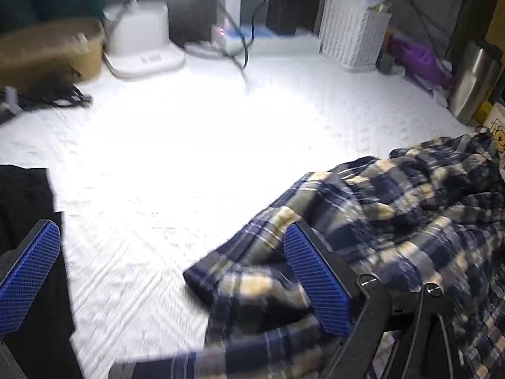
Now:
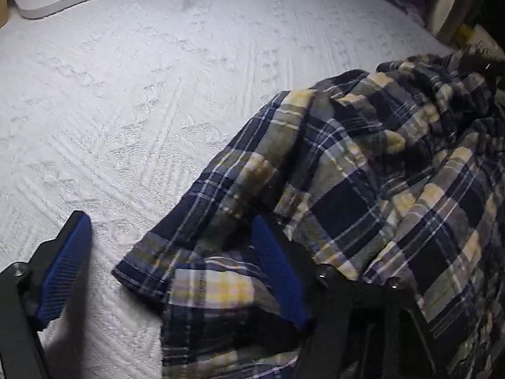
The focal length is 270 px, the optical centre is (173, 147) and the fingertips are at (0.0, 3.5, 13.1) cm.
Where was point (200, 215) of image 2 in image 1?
[246, 242]
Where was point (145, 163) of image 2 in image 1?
[211, 209]
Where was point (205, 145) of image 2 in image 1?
[253, 203]
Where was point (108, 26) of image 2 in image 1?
[185, 98]
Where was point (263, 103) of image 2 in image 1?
[296, 179]
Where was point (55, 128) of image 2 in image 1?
[145, 173]
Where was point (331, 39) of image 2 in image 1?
[357, 128]
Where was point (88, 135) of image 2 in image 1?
[170, 182]
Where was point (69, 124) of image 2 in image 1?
[156, 172]
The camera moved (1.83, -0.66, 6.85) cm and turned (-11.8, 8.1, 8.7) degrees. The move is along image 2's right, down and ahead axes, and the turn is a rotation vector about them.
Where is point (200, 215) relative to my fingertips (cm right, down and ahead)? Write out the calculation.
Match in image 1: (246, 242)
Lens distortion: too large to triangulate
Estimated depth ~ 10.2 cm
Right of the camera = (x - centre x) * depth / focal length = (200 - 173) * 10.2 / 270 = 1.0 cm
Down from the camera = (y - centre y) * depth / focal length = (215 - 147) * 10.2 / 270 = 2.6 cm
Offset = (right, down, depth) - fingertips = (1.0, 2.6, 10.2) - (0.0, 3.5, 13.1) = (1.0, -0.9, -2.9) cm
Would closing now pinch that exact spot? maybe
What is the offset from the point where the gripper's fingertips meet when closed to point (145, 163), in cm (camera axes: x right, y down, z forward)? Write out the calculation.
Match in image 1: (211, 209)
Lens distortion: small
With the camera's turn undone = (211, 209) rotated by (11.8, -8.1, -8.7) degrees = (177, 149)
Parallax in x = 177 - 145 = 32 px
Pixels from centre = 177 - 173 = 4 px
Depth = (focal length * move right - pixels from centre * move ahead) / parallax = (270 * 1.83 - 4 * 6.85) / 32 = (494.1 - 27.4) / 32 = 466.7 / 32 = 14.6 cm
Right of the camera = (x - centre x) * depth / focal length = (145 - 173) * 14.6 / 270 = -1.5 cm
Down from the camera = (y - centre y) * depth / focal length = (163 - 147) * 14.6 / 270 = 0.9 cm
Offset = (right, down, depth) - fingertips = (-1.5, 0.9, 14.6) - (0.0, 3.5, 13.1) = (-1.5, -2.6, 1.5) cm
Would closing now pinch that exact spot? no
